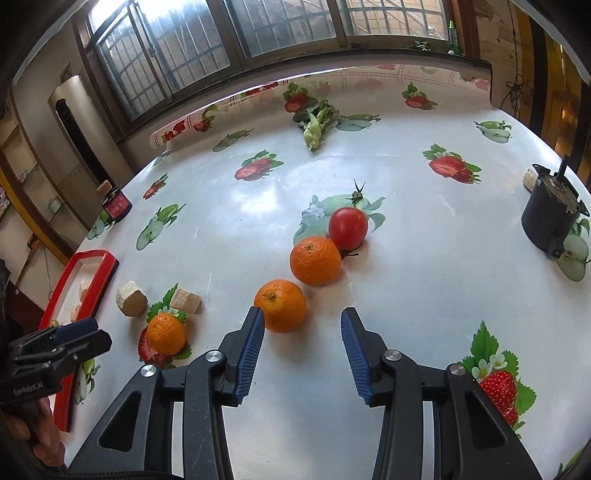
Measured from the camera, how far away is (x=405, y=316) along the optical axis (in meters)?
0.14

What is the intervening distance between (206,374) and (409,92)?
0.56 m

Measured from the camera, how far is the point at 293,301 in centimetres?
13.9

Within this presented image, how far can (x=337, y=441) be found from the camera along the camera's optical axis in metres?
0.10

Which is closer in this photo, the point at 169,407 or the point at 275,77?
the point at 169,407

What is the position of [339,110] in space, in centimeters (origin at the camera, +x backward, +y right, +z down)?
(-39.0, 7.7, -29.2)

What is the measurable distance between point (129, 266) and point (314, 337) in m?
0.28

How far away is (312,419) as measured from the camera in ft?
0.37

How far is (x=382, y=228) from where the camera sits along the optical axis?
0.19 m

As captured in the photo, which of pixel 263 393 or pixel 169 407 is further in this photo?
pixel 263 393

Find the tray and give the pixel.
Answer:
(91, 284)

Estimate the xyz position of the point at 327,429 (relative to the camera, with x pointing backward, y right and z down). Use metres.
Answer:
(-0.106, 0.015, 0.104)

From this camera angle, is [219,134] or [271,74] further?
[271,74]

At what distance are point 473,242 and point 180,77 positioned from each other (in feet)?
6.47

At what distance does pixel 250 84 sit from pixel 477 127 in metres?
1.21

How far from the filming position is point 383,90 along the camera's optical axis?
374 millimetres

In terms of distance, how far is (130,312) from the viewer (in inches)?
7.02

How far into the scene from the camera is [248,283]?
186 mm
